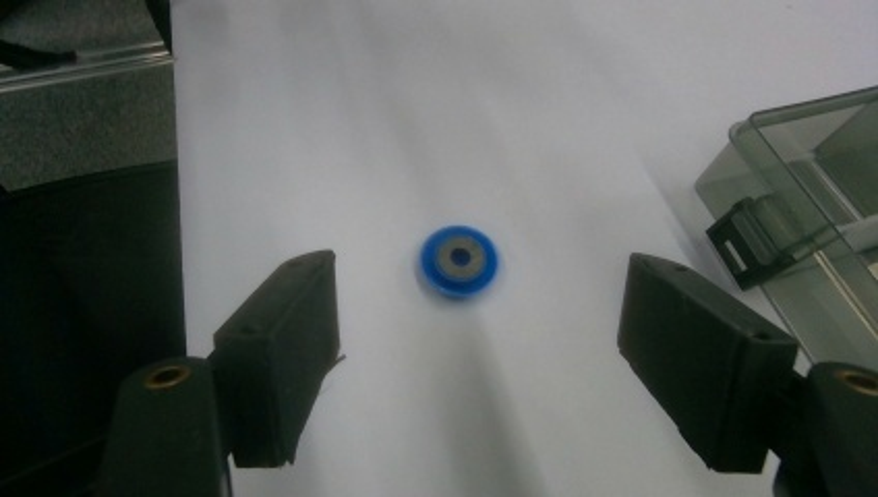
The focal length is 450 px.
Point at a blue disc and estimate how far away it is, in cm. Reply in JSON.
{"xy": [458, 253], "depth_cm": 17.1}
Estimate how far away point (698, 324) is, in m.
0.075
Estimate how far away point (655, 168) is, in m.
0.199
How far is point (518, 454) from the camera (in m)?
0.143
